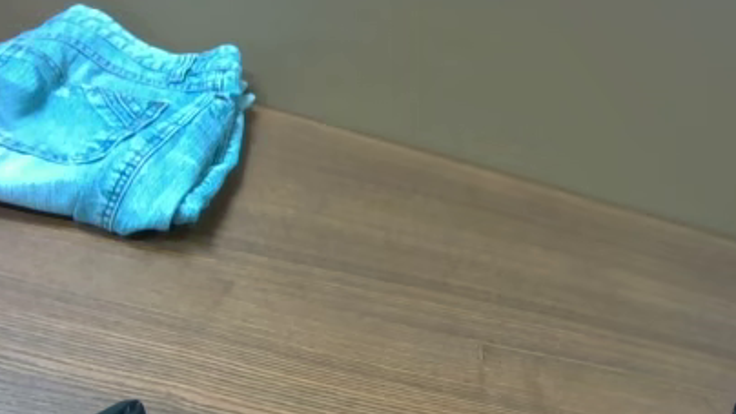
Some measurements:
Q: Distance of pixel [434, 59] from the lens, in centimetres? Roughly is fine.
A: 57cm.
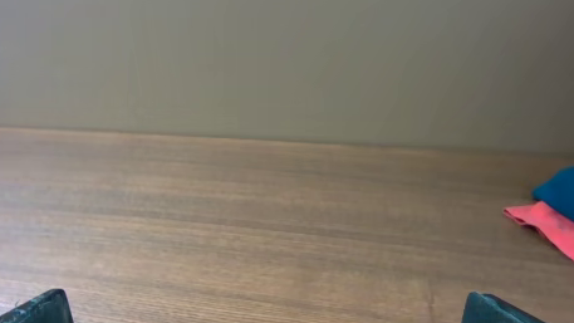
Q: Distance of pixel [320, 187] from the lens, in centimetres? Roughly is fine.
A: 51cm.
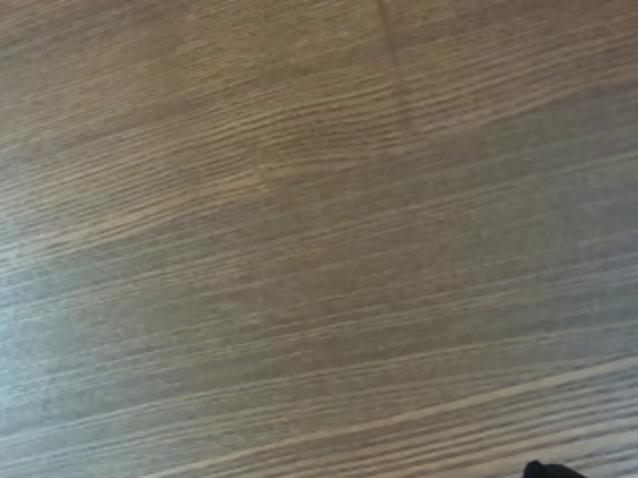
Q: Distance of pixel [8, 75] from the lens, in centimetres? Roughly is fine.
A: 31cm.
